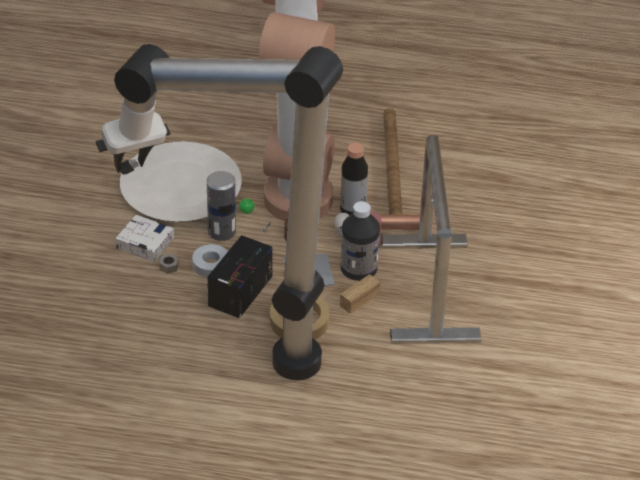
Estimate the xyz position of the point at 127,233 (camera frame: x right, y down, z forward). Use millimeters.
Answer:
(-356, -12, 3396)

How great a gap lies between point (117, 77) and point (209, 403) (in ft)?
2.03

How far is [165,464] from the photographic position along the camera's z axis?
9.923 feet

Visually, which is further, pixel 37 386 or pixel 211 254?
pixel 211 254

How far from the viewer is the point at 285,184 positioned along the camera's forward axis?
11.294 ft

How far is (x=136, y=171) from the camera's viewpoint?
3.55m

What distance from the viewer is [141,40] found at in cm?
387.7

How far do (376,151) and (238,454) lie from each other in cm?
82.5

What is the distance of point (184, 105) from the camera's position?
3.72 metres

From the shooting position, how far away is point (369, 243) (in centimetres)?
329.6

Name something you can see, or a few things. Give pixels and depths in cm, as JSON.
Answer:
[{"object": "block", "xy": [359, 294], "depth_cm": 328.4}]

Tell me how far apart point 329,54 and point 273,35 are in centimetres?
45.6

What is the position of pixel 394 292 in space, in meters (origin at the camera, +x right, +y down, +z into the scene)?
(0.135, 0.095, 3.334)

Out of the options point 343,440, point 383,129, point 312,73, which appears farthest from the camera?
point 383,129

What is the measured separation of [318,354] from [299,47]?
1.748 ft

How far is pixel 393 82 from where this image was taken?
12.432ft

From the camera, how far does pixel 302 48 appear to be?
318.3 centimetres

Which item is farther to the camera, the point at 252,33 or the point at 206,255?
the point at 252,33
